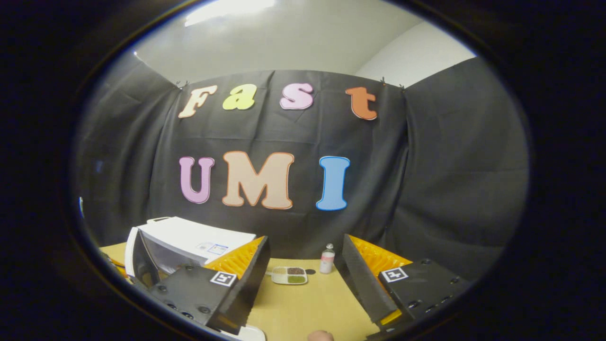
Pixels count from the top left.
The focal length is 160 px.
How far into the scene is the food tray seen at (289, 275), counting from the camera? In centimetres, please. 53.1 centimetres.
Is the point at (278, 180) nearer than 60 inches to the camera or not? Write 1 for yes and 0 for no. 1
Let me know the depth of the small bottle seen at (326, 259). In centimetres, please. 56.0 centimetres.
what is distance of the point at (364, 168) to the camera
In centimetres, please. 72.7 centimetres.
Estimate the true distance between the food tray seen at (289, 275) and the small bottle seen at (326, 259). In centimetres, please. 18.7 centimetres.
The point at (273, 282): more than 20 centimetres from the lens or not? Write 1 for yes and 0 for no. 1
